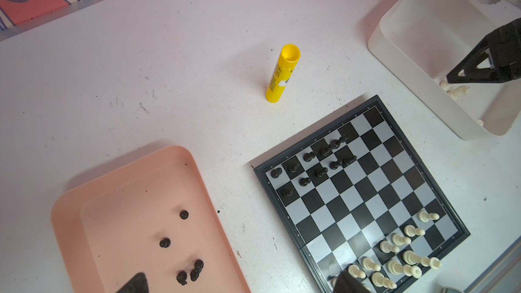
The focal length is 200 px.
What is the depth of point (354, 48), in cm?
38.5
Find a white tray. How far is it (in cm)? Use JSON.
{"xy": [433, 26], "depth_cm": 40.9}
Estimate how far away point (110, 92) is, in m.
0.329
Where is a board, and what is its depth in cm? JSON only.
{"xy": [358, 204], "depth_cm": 30.7}
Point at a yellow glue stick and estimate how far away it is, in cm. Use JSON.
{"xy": [289, 55], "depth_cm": 26.6}
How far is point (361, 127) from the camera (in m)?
0.333
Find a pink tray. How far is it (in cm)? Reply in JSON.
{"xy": [114, 217], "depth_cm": 29.2}
